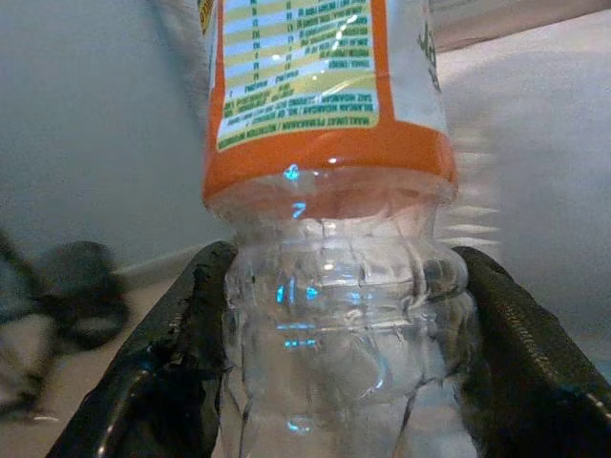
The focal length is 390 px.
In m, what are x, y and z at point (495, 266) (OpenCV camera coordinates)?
(0.039, 0.009, 0.079)

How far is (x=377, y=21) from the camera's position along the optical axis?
2.70 inches

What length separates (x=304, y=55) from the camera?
0.068 m

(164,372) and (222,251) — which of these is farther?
(222,251)

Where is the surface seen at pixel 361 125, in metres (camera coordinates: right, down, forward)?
(0.009, -0.017, 0.064)

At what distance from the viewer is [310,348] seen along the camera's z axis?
6.8 cm

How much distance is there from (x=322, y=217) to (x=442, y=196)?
0.025 metres

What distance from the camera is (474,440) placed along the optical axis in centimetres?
7.1

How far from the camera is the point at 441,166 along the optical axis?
0.231 ft

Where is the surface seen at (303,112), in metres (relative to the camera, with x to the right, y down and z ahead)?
(0.000, -0.019, 0.065)

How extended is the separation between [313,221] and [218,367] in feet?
0.106

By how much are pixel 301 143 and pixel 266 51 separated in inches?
0.79

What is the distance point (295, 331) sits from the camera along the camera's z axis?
0.226 ft

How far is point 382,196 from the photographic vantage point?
0.067 metres

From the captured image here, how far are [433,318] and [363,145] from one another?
0.033 m

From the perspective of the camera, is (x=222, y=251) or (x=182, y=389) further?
(x=222, y=251)

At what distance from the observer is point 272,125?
6.6 cm

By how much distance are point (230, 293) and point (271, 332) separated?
1.2cm

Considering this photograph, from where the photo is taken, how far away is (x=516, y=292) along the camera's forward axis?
0.236 ft
